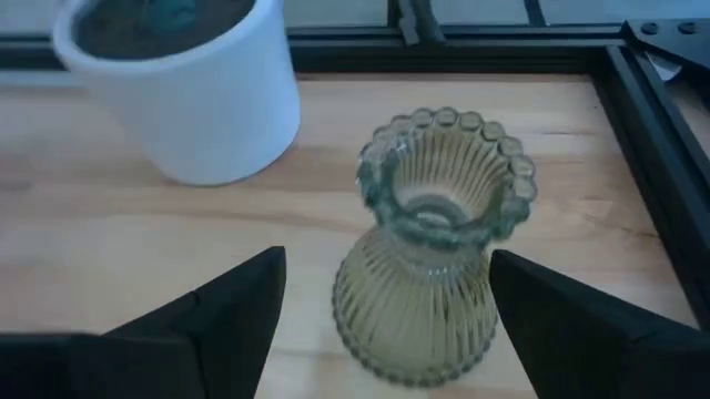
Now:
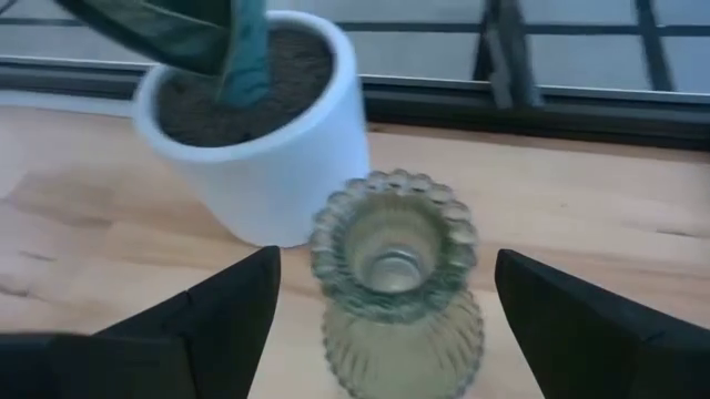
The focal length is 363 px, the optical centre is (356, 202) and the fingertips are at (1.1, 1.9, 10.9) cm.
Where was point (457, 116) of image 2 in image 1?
[374, 59]
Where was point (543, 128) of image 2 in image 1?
[446, 65]
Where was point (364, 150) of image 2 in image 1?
[295, 92]
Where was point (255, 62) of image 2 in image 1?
out of view
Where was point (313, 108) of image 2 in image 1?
[241, 22]
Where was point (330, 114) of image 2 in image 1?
[256, 29]
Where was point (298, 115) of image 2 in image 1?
[226, 31]
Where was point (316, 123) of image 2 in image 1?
[247, 34]
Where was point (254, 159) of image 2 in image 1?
[185, 69]
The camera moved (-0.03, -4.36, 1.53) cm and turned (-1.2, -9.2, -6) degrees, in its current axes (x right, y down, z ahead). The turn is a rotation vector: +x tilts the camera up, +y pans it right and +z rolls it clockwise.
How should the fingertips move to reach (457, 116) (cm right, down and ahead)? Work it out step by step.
Match in image 1: (374, 59)
Lens distortion: small
Without the rotation = (374, 59) rotated by (1.2, 9.2, 6) degrees = (450, 52)
Parallax in y = 52 − 116 = -64 px
Pixels from centre = 52 − 202 = -150 px
Depth = (focal length × move down − pixels from centre × move ahead) ÷ parallax = (363 × (-4.36) − (-150) × 1.53) ÷ (-64) = (-1582.68 − (-229.5)) ÷ (-64) = -1353.18 ÷ (-64) = 21.1 cm
Right of the camera = (x − centre x) × depth ÷ focal length = (457 − 356) × 21.1 ÷ 363 = 5.9 cm
Down from the camera = (y − centre y) × depth ÷ focal length = (116 − 202) × 21.1 ÷ 363 = -5.0 cm
From the fingertips = (right, down, depth) − fingertips = (5.9, -5.0, 21.1) − (1.1, 1.9, 10.9) = (4.8, -6.9, 10.2) cm
If I closed now, would that point be between the fingertips? no
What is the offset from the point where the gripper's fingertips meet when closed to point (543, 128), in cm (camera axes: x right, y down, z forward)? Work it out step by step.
Match in image 1: (446, 65)
Lens distortion: small
Without the rotation = (446, 65) rotated by (1.2, 9.2, 6) degrees = (528, 62)
Parallax in y = 62 − 128 = -66 px
Pixels from centre = 62 − 202 = -140 px
Depth = (focal length × move down − pixels from centre × move ahead) ÷ parallax = (363 × (-4.36) − (-140) × 1.53) ÷ (-66) = (-1582.68 − (-214.2)) ÷ (-66) = -1368.48 ÷ (-66) = 20.7 cm
Right of the camera = (x − centre x) × depth ÷ focal length = (543 − 356) × 20.7 ÷ 363 = 10.7 cm
Down from the camera = (y − centre y) × depth ÷ focal length = (128 − 202) × 20.7 ÷ 363 = -4.2 cm
From the fingertips = (right, down, depth) − fingertips = (10.7, -4.2, 20.7) − (1.1, 1.9, 10.9) = (9.6, -6.1, 9.8) cm
If I closed now, would that point be between the fingertips? no
